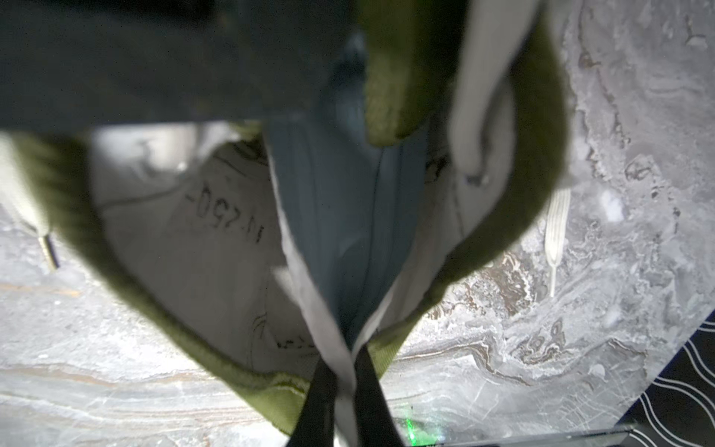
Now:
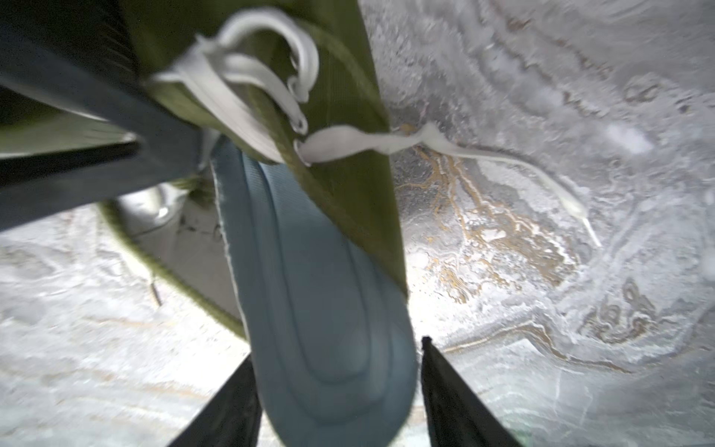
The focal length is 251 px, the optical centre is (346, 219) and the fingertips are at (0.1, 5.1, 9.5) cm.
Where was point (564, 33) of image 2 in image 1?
[616, 90]
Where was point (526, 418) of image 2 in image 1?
[446, 415]
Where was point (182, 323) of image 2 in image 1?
[91, 294]
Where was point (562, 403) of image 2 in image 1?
[476, 404]
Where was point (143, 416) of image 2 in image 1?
[4, 402]
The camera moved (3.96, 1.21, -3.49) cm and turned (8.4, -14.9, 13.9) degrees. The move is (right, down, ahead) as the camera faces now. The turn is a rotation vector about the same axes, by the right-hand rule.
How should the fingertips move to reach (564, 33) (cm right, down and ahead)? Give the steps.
Same point in image 1: (616, 90)
Lens distortion: small
Without the rotation = (616, 90) rotated by (-8.4, 14.9, -13.9) degrees = (716, 11)
Shift in x = 716 - 564 = 152 px
Pixels from centre = 716 - 346 = 370 px
Depth = (focal length * move right - pixels from centre * move ahead) / shift = (251 * 3.96 - 370 * (-3.49)) / 152 = (993.96 - (-1291.3)) / 152 = 2285.26 / 152 = 15.0 cm
Right of the camera: about 13.2 cm
Down from the camera: about -10.4 cm
Offset = (right, down, depth) - fingertips = (13.2, -10.4, 15.0) - (0.1, 5.1, 9.5) = (13.1, -15.5, 5.5) cm
Between the fingers? no
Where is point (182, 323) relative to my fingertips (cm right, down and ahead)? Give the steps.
Same point in image 1: (91, 294)
Lens distortion: small, but non-square pixels can throw off triangulation
Estimated depth: about 18.3 cm
Right of the camera: about -12.0 cm
Down from the camera: about 7.1 cm
Offset = (right, down, depth) - fingertips = (-12.0, 7.1, 18.3) - (0.1, 5.1, 9.5) = (-12.1, 2.0, 8.8) cm
Between the fingers? no
